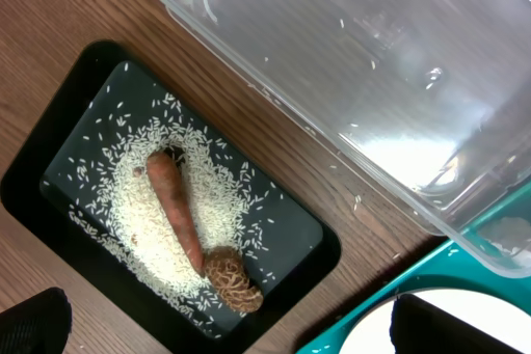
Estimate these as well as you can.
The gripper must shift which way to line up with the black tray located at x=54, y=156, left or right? left
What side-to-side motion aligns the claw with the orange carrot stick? 0.049 meters to the left
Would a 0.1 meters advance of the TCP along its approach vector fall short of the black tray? yes
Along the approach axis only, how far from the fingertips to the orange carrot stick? 0.191 meters
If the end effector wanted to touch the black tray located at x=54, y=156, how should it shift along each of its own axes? 0.175 meters to the left, 0.046 meters down, 0.241 meters forward
